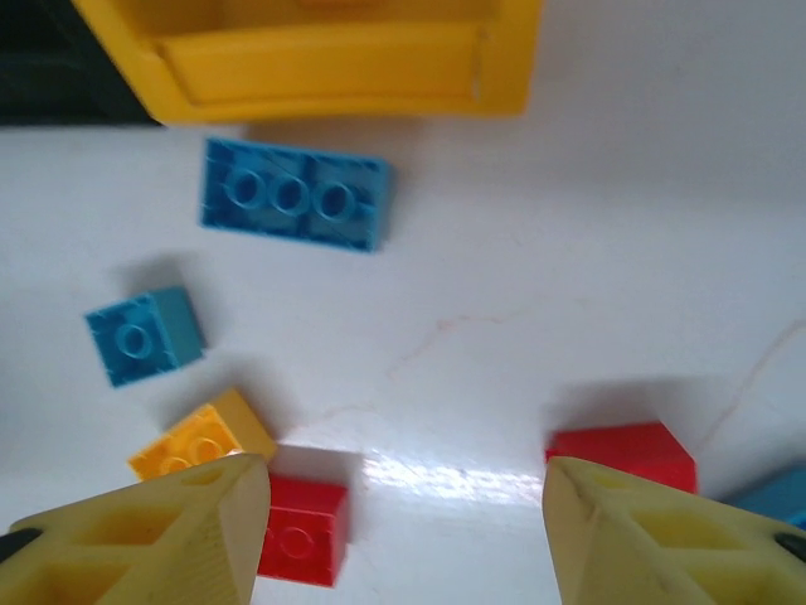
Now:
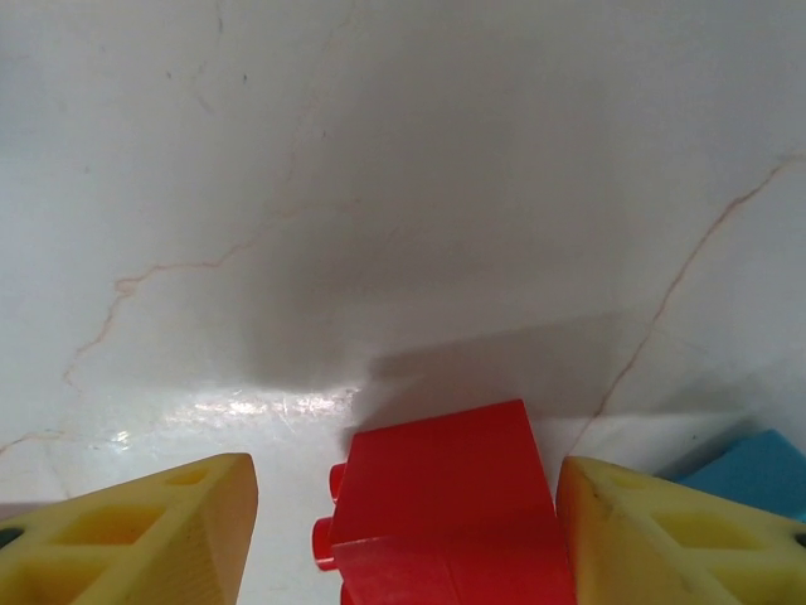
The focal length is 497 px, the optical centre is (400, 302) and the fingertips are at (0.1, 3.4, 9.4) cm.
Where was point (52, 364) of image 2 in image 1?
[382, 365]
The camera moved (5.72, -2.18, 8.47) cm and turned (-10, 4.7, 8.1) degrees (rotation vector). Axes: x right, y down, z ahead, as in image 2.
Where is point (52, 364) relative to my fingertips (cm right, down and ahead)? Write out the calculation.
Same point in image 1: (382, 365)
Lens distortion: small
Without the rotation = (382, 365) rotated by (10, -4.7, -8.1) degrees = (344, 283)
Parallax in x = 344 − 52 = 292 px
Pixels from centre = 344 − 400 = -56 px
Depth = (focal length × move right − pixels from centre × move ahead) ÷ parallax = (497 × 5.72 − (-56) × 8.47) ÷ 292 = (2842.84 − (-474.32)) ÷ 292 = 3317.16 ÷ 292 = 11.4 cm
Right of the camera = (x − centre x) × depth ÷ focal length = (52 − 400) × 11.4 ÷ 497 = -8.0 cm
Down from the camera = (y − centre y) × depth ÷ focal length = (364 − 302) × 11.4 ÷ 497 = 1.4 cm
From the fingertips = (right, down, depth) − fingertips = (-8.0, 1.4, 11.4) − (0.1, 3.4, 9.4) = (-8.1, -2.0, 2.0) cm
Would the fingertips close on that exact spot? no
